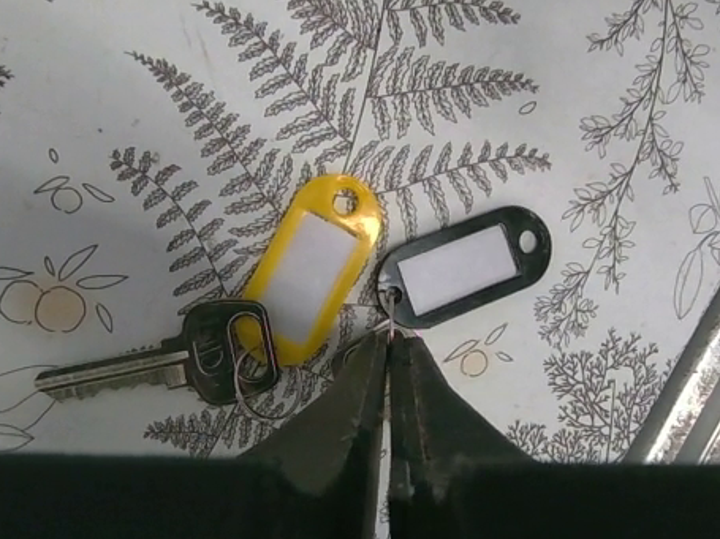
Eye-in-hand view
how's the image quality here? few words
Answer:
a bit grainy, but mostly clear
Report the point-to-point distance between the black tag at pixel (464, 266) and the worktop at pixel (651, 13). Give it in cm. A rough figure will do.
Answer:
9
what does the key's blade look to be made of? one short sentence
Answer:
The blade looks like metal.
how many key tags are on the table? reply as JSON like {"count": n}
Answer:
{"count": 2}
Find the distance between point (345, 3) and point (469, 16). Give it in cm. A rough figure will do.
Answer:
3
